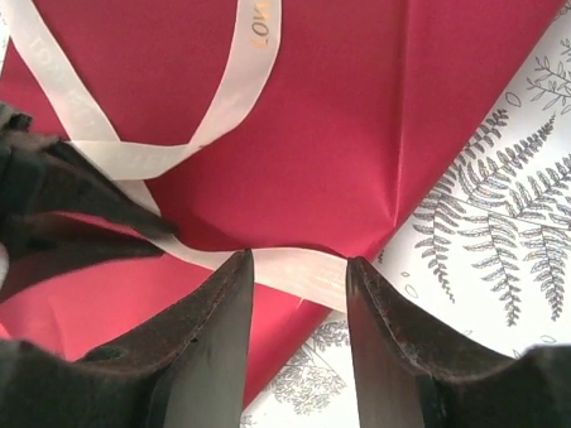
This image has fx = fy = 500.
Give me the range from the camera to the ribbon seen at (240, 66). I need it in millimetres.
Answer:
255 mm
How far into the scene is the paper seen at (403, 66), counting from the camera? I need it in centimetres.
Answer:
21.6 cm
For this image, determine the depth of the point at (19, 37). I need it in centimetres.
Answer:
30.0 cm
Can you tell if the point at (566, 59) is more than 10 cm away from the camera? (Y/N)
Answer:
Y
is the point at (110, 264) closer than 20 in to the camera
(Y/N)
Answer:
Y
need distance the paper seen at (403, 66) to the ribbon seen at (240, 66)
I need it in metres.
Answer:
0.085 m
